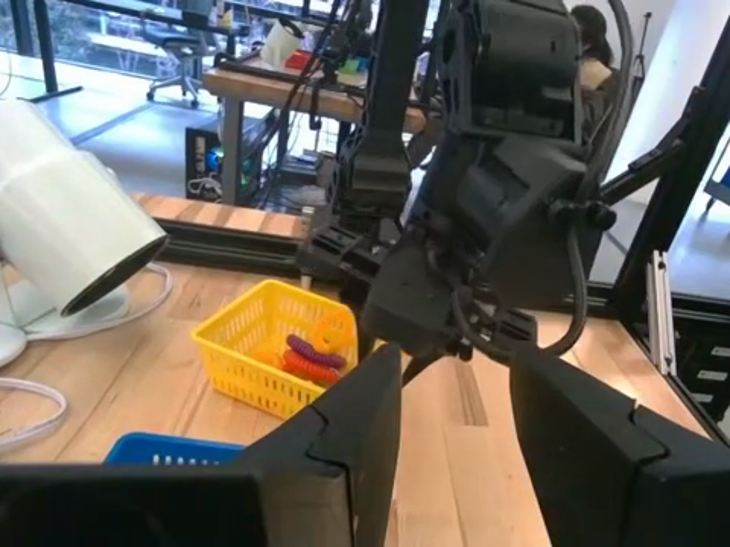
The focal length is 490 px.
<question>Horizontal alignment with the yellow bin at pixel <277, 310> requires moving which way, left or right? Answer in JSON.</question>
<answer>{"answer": "left"}</answer>
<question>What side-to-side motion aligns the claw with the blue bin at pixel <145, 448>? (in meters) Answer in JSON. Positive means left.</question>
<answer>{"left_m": 0.170}</answer>
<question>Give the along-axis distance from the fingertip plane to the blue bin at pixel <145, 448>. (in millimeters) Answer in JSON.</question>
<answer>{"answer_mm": 138}</answer>
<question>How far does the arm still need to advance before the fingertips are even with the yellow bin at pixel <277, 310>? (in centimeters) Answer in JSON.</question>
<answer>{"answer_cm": 33.8}</answer>
